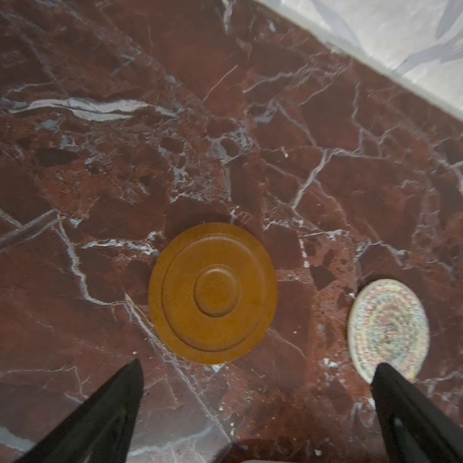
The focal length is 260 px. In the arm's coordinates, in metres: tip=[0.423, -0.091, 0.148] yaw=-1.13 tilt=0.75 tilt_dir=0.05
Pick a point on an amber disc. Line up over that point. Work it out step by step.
Amber disc: at (212, 292)
Going straight down, the gripper lands at: (201, 332)
Gap right in the picture ≈ 0.008 m
Gap up in the picture ≈ 0.029 m
Picture right, in the arm's axes = (cos(yaw), sin(yaw)) = (cos(-1.13), sin(-1.13)) = (0.427, -0.904)
Picture up, in the arm's axes = (-sin(yaw), cos(yaw)) = (0.904, 0.427)
Move = gap right × picture right + gap up × picture up = 0.008 × (0.427, -0.904) + 0.029 × (0.904, 0.427) = (0.030, 0.005) m
Target = tip + move = (0.423, -0.091) + (0.030, 0.005) = (0.453, -0.086) m
Distance to move = √(0.030² + 0.005²) = 0.030 m
Lined up before the move (within 0.02 m)? 0.030 ≥ 0.02, so no
